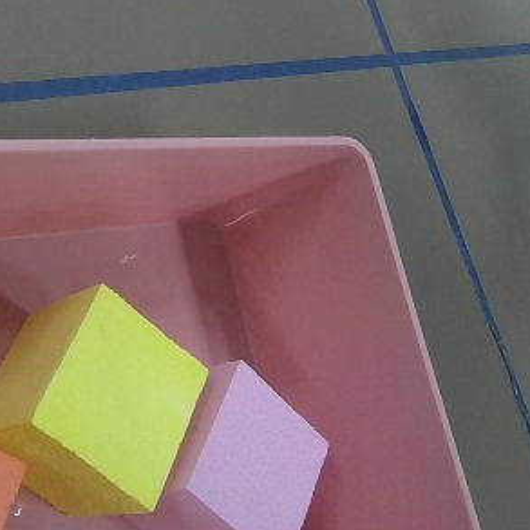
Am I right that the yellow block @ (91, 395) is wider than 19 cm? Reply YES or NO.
NO.

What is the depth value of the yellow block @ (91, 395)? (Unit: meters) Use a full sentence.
The yellow block @ (91, 395) sits 0.311 m from the camera.

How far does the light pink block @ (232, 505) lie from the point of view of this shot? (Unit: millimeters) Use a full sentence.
The light pink block @ (232, 505) lies at roughly 330 mm from the camera.

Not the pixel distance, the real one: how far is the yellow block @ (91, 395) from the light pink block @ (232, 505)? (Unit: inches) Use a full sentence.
Going straight from the yellow block @ (91, 395) to the light pink block @ (232, 505) covers 2.9 in.

